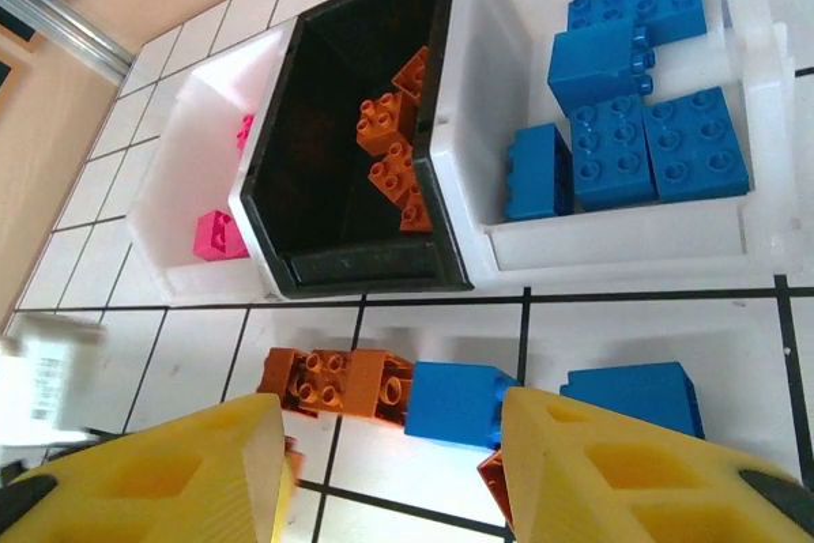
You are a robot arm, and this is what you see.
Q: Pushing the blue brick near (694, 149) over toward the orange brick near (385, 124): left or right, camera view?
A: Left.
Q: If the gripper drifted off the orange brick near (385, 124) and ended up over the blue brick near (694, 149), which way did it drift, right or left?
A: Right.
